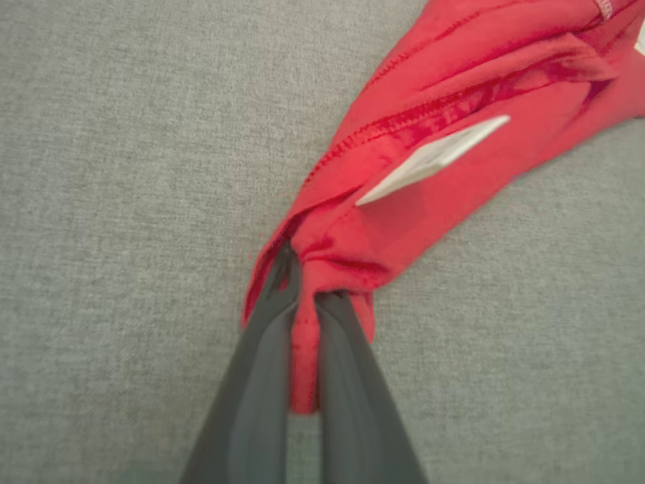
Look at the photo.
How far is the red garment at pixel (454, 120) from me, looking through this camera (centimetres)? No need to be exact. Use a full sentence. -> Measured from the camera, the red garment at pixel (454, 120) is 14 centimetres away.
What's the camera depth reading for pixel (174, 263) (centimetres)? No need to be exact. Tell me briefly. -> Measured from the camera, pixel (174, 263) is 10 centimetres away.
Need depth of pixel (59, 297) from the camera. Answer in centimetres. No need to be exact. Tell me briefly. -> The photo places pixel (59, 297) at a depth of 9 centimetres.
